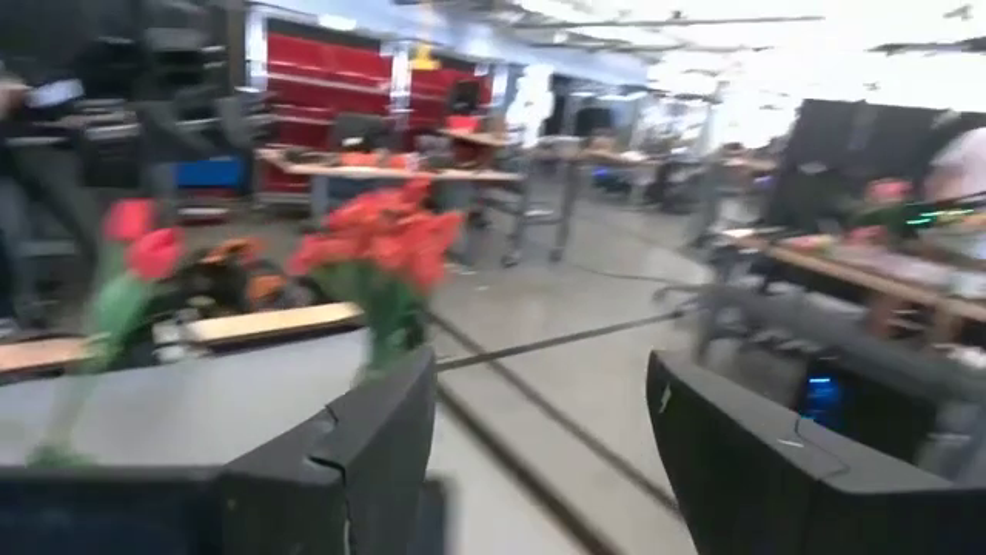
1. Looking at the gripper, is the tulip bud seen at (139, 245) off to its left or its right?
Easy: left.
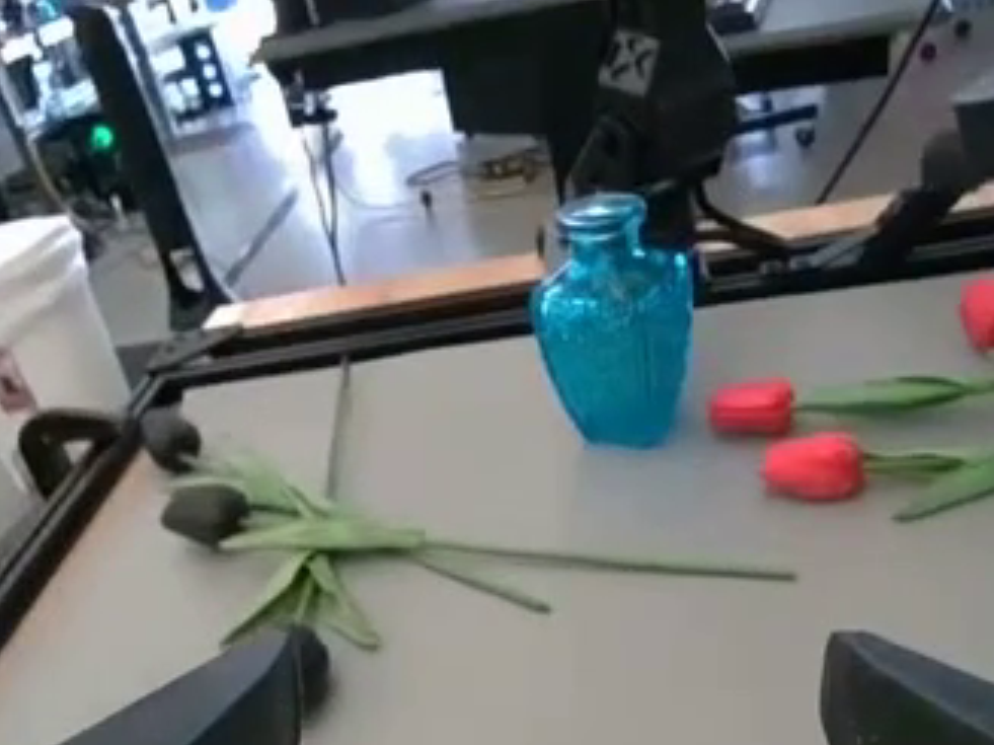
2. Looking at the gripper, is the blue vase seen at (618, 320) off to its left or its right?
Easy: right.
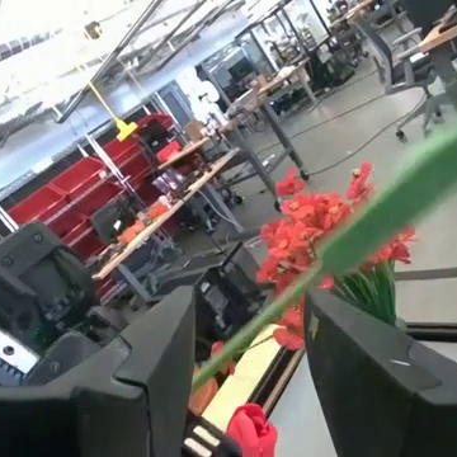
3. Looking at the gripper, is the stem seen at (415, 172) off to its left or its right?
Easy: right.
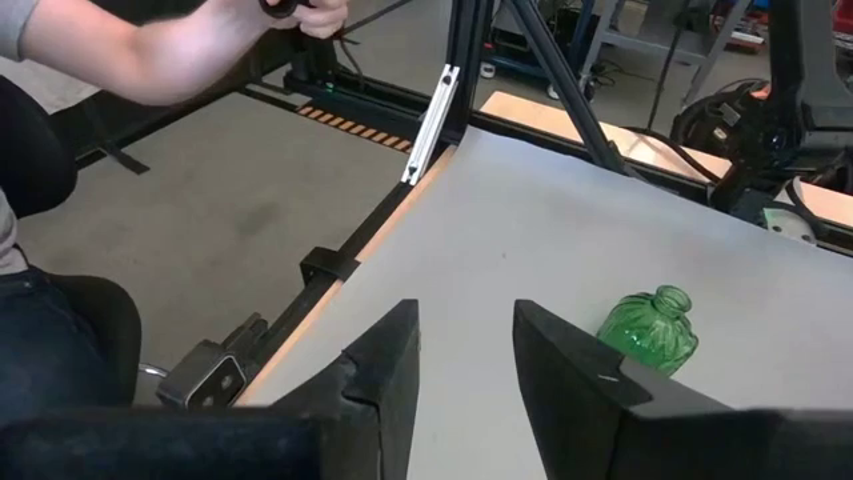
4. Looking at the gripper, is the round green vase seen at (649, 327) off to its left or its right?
Easy: right.
